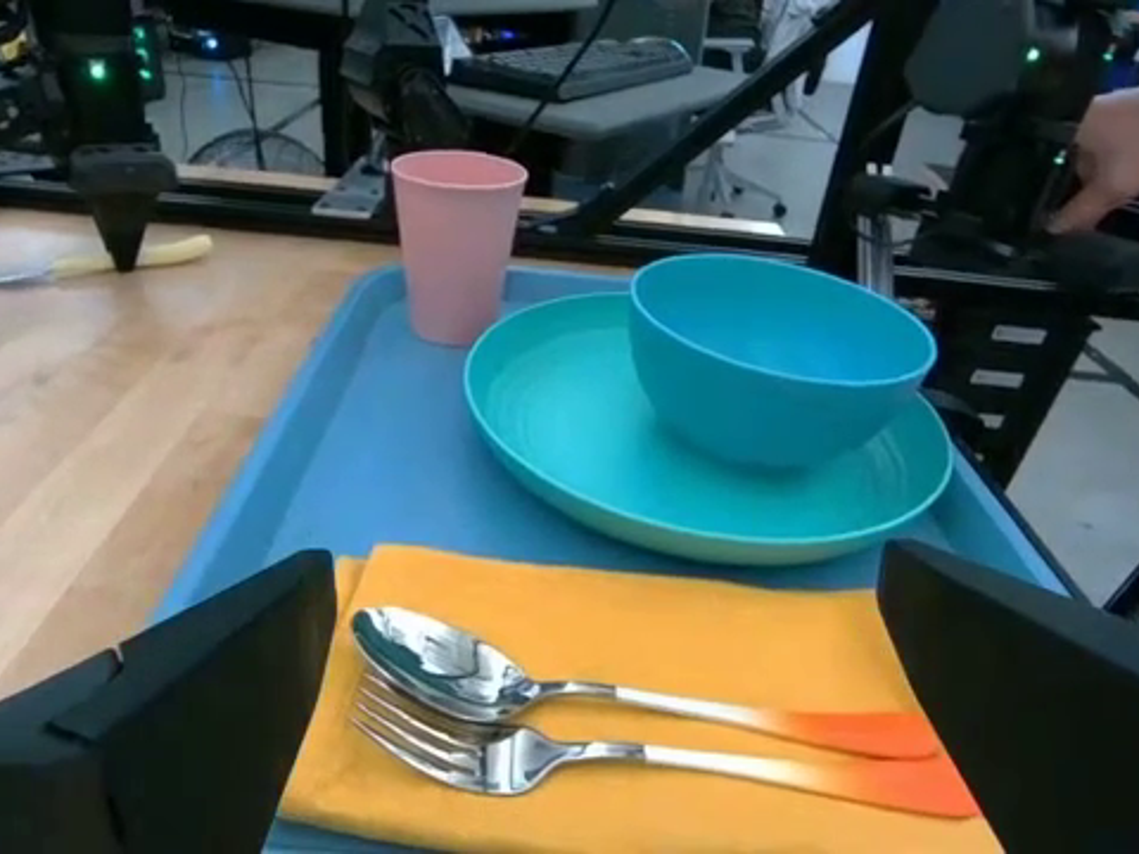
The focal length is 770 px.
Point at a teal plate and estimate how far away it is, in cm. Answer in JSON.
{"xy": [558, 404], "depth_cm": 44.5}
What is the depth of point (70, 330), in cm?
49.4
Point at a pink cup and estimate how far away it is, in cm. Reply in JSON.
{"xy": [459, 188], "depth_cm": 44.0}
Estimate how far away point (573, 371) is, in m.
0.472
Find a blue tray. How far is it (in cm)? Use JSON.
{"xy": [368, 473], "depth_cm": 38.9}
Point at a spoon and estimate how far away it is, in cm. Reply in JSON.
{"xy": [459, 674], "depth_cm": 26.5}
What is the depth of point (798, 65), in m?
0.585
